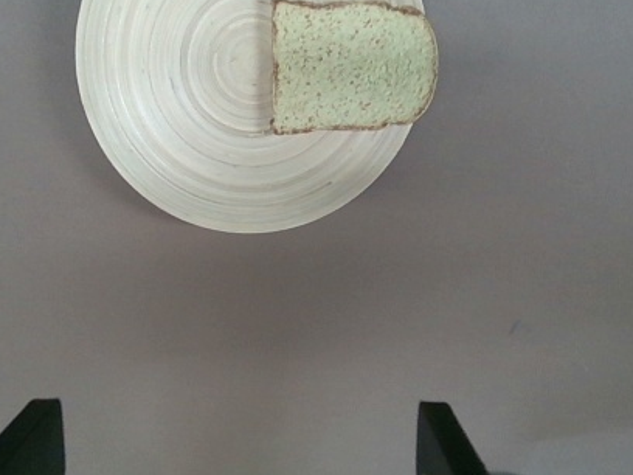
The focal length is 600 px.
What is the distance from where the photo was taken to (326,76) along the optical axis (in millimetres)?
520

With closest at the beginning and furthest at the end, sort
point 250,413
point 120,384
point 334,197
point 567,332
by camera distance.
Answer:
1. point 334,197
2. point 120,384
3. point 250,413
4. point 567,332

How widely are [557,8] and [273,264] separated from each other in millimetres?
382

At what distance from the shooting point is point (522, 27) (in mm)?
598

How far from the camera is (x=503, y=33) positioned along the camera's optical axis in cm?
59.4

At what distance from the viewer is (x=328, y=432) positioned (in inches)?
27.91

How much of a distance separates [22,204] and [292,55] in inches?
10.70

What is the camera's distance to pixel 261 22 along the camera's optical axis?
51.3 centimetres

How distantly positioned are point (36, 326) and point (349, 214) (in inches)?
12.77

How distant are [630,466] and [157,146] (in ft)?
2.641

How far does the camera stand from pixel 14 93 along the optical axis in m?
0.483

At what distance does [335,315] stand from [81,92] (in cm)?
34.7

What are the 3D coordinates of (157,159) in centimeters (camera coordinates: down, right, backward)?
(-6.8, -13.8, -51.1)

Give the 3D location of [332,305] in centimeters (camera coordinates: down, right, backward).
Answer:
(7.1, 1.6, -64.9)

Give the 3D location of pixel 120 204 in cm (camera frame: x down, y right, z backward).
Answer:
(-3.1, -18.1, -54.4)

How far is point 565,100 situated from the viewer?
64.2cm

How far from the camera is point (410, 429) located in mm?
744

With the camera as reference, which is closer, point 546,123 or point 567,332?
point 546,123

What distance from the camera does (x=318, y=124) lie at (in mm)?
534

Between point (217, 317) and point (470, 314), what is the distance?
0.961 ft

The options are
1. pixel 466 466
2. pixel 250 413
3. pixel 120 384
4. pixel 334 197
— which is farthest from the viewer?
pixel 250 413

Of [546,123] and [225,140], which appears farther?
[546,123]

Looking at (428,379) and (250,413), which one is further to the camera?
(428,379)
